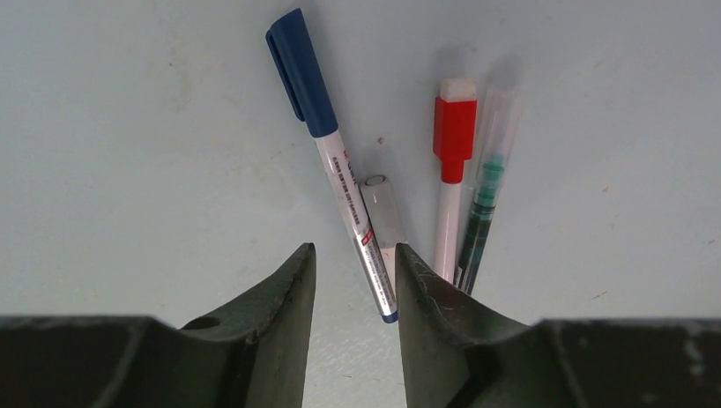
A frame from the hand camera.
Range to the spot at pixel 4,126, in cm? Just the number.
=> 13.0
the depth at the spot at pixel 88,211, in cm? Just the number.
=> 14.7
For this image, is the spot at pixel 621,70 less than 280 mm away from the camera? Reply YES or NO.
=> YES
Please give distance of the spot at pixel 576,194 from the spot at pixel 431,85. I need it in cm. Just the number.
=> 9.3
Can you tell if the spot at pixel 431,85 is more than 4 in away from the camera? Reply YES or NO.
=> YES
